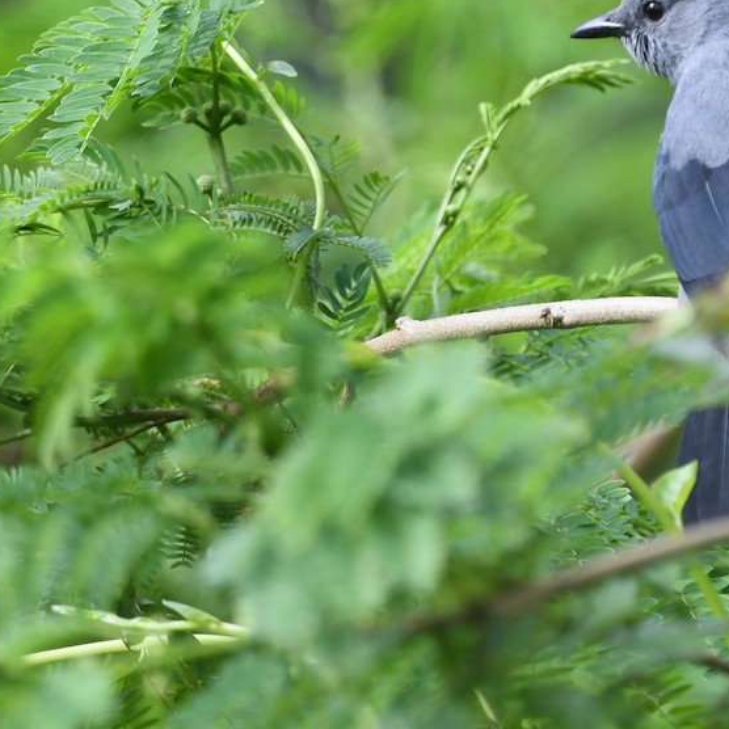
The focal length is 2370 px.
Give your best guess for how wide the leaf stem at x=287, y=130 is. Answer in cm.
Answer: 0.3 centimeters.
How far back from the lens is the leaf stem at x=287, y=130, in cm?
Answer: 72.2 centimeters.
